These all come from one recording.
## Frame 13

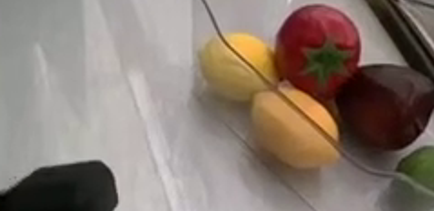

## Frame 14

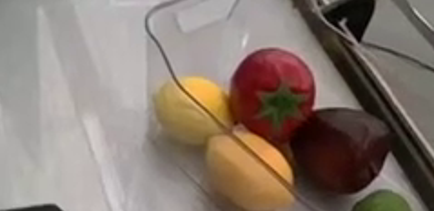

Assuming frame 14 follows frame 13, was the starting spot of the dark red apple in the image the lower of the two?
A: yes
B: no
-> B
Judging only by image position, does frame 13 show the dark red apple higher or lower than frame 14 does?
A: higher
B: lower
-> A
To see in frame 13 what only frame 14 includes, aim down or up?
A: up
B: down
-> A
